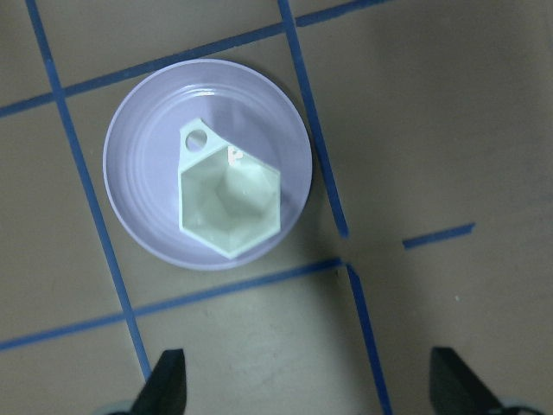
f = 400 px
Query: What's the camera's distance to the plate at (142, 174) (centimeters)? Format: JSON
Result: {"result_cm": 42.6}
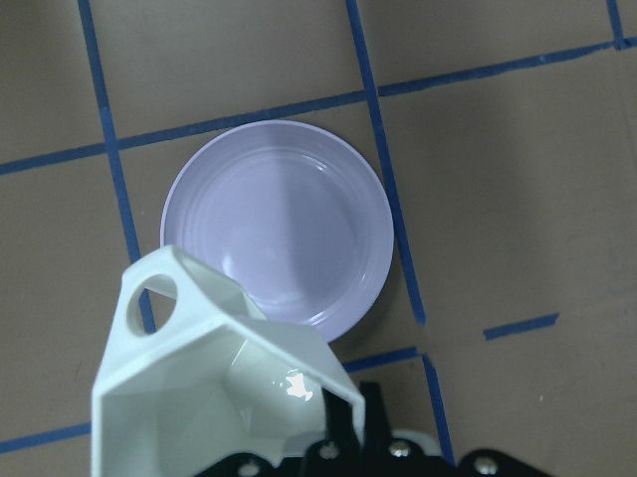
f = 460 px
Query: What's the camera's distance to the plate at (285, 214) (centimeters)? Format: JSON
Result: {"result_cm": 41.6}
